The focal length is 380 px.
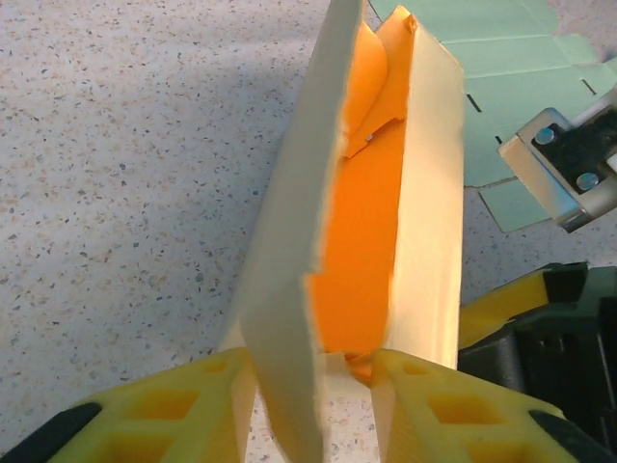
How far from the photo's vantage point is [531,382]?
0.365 ft

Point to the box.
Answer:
[366,222]

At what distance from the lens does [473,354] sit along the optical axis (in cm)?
11.7

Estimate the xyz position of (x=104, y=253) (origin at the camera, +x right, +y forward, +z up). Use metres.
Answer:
(-0.108, 0.197, -0.012)

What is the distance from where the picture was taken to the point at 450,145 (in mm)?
147

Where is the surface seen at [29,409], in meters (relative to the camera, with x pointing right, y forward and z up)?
(-0.121, 0.161, -0.077)

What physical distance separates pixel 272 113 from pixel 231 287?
0.13m

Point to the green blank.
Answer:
(511, 77)

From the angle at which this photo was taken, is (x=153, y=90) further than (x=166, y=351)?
Yes

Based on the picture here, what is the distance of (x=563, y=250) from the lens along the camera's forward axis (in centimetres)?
26.1

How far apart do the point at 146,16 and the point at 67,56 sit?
0.222ft

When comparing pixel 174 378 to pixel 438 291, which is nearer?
pixel 174 378

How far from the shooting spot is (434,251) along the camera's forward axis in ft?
0.43

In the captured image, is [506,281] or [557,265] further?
[506,281]

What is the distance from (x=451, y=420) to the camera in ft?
0.23

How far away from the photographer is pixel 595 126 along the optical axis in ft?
0.38

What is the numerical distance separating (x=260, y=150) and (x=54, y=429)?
207 millimetres

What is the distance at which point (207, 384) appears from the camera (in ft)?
0.23

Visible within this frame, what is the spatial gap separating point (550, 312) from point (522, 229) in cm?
16.9
